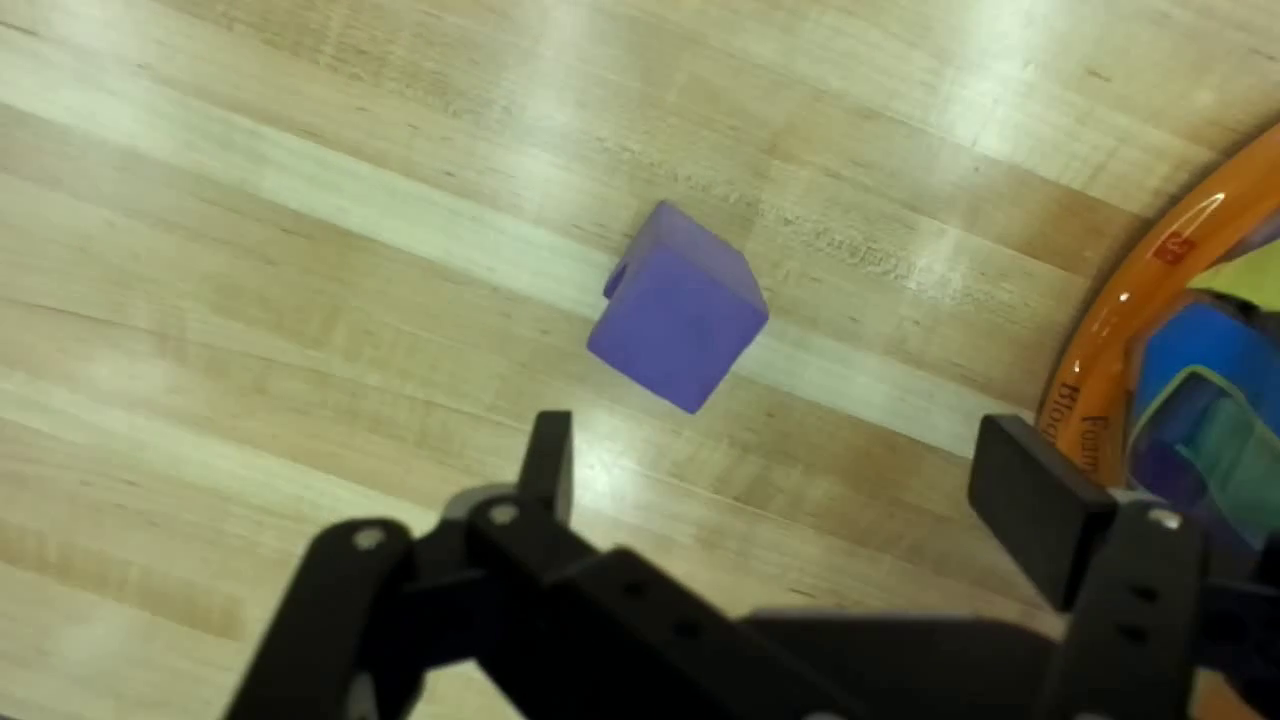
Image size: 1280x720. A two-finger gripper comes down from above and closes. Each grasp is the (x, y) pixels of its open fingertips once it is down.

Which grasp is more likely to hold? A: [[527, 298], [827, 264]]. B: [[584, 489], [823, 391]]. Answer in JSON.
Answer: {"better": "A", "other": "misses"}

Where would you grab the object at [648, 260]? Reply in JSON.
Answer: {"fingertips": [[594, 246], [755, 355]]}

